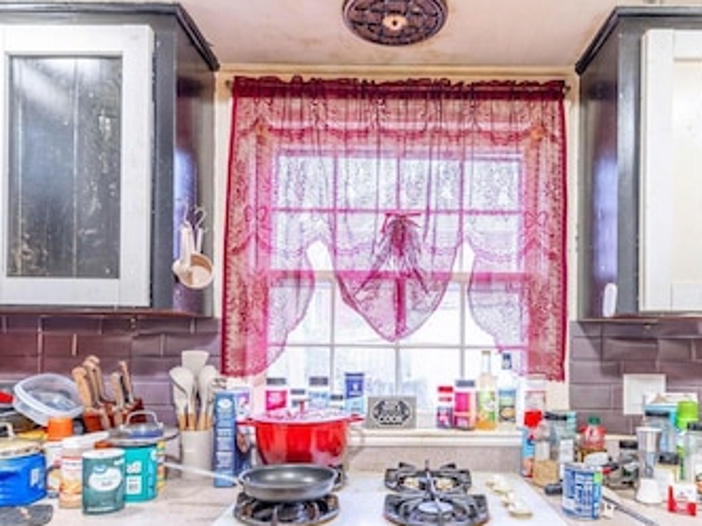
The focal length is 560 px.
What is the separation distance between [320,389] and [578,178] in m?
1.13

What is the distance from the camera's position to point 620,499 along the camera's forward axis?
4.64 feet

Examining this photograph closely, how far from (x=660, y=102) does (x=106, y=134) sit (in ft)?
5.04

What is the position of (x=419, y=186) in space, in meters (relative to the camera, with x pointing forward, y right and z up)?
(1.93, 0.23, 0.24)

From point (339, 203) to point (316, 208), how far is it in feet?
0.26

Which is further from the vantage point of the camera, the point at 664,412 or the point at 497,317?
the point at 497,317

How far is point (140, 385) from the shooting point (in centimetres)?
189

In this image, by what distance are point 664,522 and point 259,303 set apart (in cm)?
134

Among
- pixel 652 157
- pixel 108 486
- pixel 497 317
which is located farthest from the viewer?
pixel 497 317

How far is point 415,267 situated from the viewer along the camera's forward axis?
188 cm

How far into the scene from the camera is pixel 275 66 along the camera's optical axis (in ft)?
6.81

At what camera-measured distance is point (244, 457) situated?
65.7 inches

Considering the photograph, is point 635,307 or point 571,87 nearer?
point 635,307

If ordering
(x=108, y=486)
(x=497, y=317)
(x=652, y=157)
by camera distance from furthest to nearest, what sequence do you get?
(x=497, y=317) > (x=652, y=157) > (x=108, y=486)

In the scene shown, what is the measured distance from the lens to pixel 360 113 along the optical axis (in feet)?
6.51

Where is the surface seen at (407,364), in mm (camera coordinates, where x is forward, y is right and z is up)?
(1965, 202, -371)

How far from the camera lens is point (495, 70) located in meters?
2.02

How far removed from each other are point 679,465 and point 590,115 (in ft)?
3.65

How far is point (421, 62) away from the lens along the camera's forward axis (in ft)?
6.55

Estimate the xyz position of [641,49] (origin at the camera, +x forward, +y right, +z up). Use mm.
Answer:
(1652, 812, 576)

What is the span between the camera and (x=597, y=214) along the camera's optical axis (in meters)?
1.78

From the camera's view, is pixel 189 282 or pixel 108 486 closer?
pixel 108 486

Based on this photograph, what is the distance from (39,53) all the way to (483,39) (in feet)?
4.23
